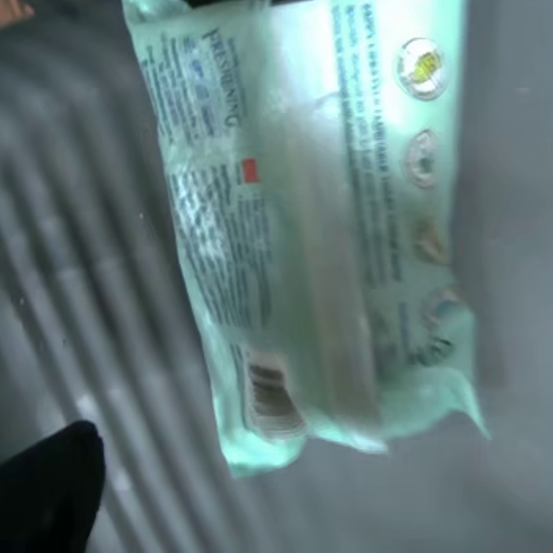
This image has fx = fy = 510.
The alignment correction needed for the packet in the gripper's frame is 7 millimetres left and 60 millimetres up.
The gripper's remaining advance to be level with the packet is 40 millimetres.
